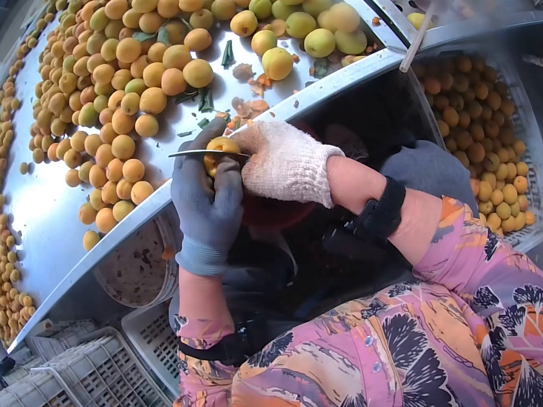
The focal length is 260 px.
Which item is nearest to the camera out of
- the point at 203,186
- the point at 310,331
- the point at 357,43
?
the point at 203,186

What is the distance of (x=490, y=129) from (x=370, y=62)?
44.7 centimetres

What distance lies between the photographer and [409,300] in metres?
0.210

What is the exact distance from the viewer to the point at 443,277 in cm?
20.2

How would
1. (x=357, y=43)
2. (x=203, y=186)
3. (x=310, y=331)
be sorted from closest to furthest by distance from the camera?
(x=203, y=186)
(x=310, y=331)
(x=357, y=43)

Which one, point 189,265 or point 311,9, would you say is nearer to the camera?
point 189,265

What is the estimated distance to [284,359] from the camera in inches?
8.79

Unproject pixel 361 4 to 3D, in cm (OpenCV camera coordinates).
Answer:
(12.1, -27.8, 25.8)

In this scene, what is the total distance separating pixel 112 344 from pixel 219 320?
22.20 inches

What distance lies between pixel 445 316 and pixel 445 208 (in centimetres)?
10.1

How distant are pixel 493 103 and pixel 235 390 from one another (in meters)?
0.756

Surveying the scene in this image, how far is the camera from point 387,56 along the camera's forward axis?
0.259 m

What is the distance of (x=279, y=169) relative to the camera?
0.213 meters

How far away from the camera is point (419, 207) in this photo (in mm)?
201

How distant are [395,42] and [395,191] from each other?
215 millimetres

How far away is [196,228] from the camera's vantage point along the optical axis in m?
0.234

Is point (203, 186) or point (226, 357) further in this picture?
point (226, 357)

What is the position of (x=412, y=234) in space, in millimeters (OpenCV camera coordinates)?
(127, 26, 203)

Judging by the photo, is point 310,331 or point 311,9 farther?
point 311,9

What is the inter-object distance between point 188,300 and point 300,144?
20.1 centimetres

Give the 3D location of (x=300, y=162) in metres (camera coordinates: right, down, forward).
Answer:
(0.024, -0.034, 0.210)

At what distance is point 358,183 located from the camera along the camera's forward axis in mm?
206

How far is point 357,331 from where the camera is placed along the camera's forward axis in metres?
0.219
